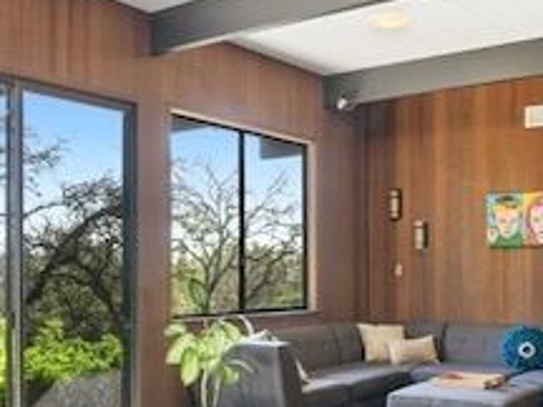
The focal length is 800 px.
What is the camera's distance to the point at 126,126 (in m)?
5.43

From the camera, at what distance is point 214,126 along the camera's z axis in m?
6.32

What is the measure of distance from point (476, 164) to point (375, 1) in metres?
3.02

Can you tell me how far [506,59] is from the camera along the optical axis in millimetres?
6142

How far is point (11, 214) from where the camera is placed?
4.62 meters

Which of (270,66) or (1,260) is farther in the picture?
(270,66)

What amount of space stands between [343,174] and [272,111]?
3.70 feet

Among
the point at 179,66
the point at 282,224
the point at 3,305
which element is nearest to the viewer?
the point at 3,305

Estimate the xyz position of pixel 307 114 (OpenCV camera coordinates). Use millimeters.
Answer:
(327, -765, 7088)

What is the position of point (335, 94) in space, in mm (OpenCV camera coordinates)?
(577, -956, 7210)

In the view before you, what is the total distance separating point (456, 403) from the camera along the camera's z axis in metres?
4.87

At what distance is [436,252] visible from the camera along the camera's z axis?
728 centimetres

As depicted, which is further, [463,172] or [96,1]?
[463,172]

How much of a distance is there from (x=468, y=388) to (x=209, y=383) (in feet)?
5.74

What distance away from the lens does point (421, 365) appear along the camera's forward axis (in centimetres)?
650

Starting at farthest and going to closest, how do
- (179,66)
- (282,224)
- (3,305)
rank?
(282,224) > (179,66) > (3,305)

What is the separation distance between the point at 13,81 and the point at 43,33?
362mm

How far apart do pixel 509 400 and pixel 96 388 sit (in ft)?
8.54

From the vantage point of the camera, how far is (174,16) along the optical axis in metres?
5.42

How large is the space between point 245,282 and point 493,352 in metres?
2.17

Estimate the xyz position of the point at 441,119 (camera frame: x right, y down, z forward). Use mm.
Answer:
(1555, -756, 7353)

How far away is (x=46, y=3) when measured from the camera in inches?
193
